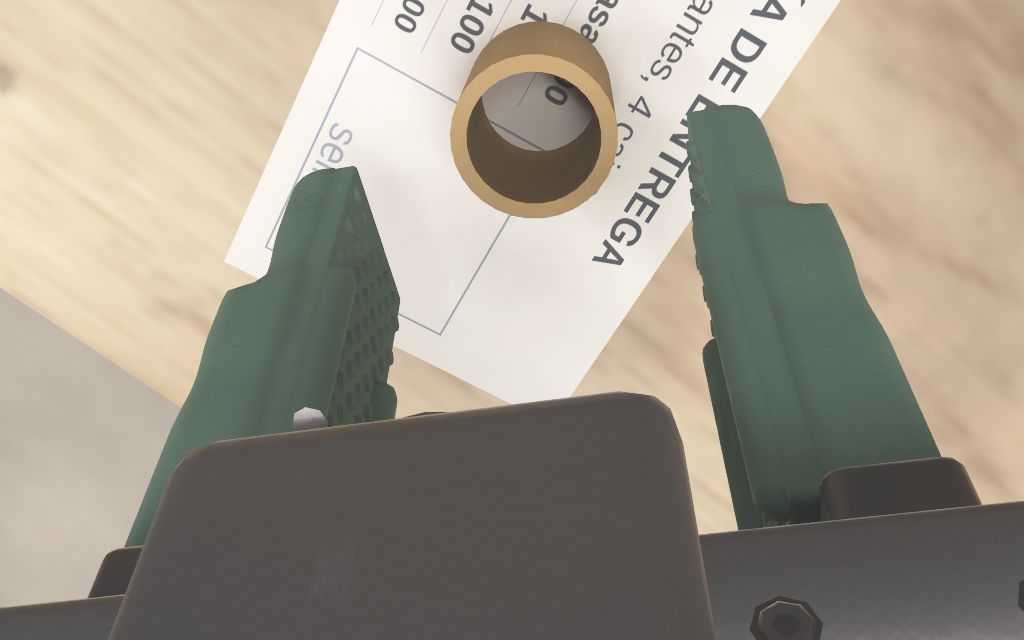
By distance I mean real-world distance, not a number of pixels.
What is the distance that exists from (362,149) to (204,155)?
3.7 cm

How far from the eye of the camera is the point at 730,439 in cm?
12.4

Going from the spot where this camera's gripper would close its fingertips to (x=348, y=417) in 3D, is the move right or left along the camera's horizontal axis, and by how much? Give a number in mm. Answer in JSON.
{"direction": "left", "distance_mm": 25}

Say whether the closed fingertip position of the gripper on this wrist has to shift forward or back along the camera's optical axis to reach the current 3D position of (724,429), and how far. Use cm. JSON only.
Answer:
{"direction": "back", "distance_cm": 3.1}

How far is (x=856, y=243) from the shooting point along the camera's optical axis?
8.65 inches

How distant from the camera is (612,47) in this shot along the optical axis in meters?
0.203

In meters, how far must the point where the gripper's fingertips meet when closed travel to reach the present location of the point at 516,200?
0.027

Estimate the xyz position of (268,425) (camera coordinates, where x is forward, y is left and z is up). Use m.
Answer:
(0.108, 0.027, -0.012)

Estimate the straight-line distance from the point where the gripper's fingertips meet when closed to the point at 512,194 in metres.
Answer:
0.029

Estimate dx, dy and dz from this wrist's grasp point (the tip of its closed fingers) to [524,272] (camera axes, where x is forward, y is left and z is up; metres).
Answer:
(0.070, 0.000, -0.006)

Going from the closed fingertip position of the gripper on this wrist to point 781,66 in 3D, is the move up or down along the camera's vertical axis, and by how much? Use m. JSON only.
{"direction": "up", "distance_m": 0.036}

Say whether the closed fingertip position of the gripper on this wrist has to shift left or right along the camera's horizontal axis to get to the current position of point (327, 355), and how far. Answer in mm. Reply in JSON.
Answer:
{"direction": "left", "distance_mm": 26}

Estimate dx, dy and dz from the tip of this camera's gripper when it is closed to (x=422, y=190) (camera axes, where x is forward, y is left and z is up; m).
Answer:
(0.062, 0.024, 0.012)

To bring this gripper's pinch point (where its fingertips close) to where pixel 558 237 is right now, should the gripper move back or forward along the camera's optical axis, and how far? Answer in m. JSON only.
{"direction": "forward", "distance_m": 0.065}

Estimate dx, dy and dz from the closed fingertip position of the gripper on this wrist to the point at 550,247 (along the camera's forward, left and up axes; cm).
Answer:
(6.6, -0.6, -0.1)

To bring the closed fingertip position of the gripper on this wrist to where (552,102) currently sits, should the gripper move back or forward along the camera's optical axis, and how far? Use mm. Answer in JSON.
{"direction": "forward", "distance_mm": 51}

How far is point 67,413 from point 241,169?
1.271 meters

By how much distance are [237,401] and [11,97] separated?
14.5 cm

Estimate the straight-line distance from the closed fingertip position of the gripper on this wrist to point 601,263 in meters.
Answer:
0.070

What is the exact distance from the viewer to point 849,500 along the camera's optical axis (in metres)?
0.084
